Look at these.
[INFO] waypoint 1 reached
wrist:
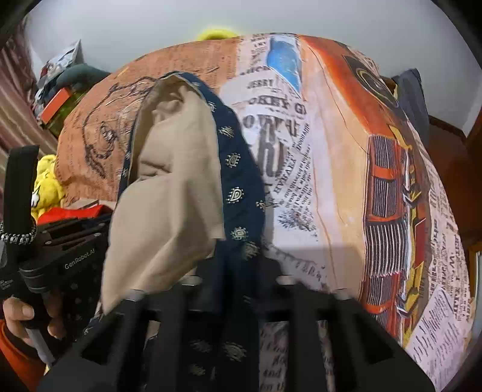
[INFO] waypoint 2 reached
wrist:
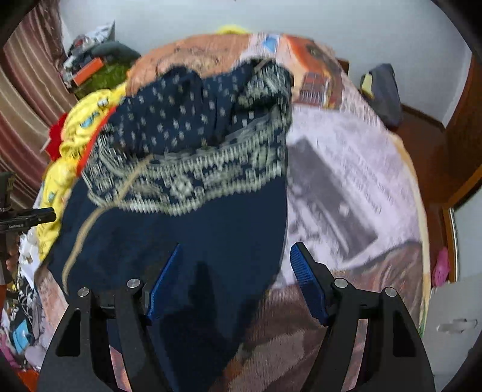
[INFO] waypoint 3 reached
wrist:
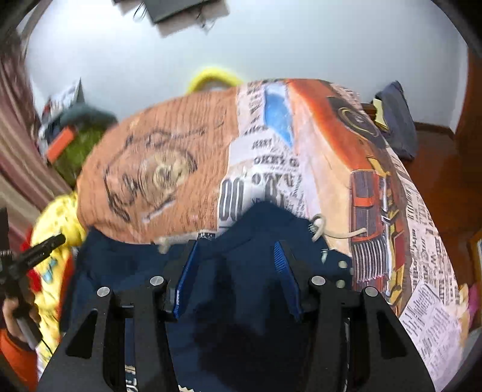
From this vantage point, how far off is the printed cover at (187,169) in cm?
I'd estimate 35.9 cm.
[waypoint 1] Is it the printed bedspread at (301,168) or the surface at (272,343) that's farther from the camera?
I'd go with the printed bedspread at (301,168).
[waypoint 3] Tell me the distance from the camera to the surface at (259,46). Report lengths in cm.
Approximately 77.1 cm.
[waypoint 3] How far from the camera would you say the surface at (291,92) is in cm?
Roughly 33.9 cm from the viewpoint.
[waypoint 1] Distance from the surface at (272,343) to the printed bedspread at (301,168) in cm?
That's roughly 14.8 cm.
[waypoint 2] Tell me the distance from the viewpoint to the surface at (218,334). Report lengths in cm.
12.0 cm.
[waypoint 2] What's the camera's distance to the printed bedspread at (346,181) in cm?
19.5 cm from the camera.
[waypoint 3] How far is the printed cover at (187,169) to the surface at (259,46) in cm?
Best guess: 92.1 cm.
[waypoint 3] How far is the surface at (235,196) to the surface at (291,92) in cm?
Roughly 27.2 cm in a straight line.
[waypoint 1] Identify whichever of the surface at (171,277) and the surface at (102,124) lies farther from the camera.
The more distant is the surface at (102,124).
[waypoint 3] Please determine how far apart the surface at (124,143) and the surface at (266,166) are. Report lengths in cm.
Roughly 35.2 cm in a straight line.
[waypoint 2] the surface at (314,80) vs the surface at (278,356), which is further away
The surface at (314,80) sits farther back.
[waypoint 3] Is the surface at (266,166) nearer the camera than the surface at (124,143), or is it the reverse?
The surface at (266,166) is closer to the camera.
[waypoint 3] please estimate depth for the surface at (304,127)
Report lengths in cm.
Close to 28.6 cm.
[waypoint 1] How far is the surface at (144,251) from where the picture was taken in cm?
I'd say 10.3 cm.
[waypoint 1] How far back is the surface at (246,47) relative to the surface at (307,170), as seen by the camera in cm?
Estimated 10.0 cm.
